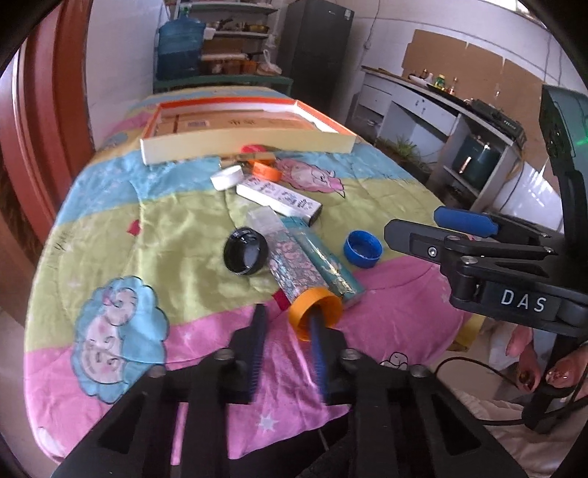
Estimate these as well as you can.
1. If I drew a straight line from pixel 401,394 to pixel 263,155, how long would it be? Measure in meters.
Around 0.24 meters.
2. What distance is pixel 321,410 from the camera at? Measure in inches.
That's 4 inches.
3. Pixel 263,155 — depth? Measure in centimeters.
Roughly 23 centimeters.
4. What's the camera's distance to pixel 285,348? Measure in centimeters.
It's about 12 centimeters away.
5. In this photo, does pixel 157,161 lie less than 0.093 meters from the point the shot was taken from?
No
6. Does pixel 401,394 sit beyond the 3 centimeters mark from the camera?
Yes
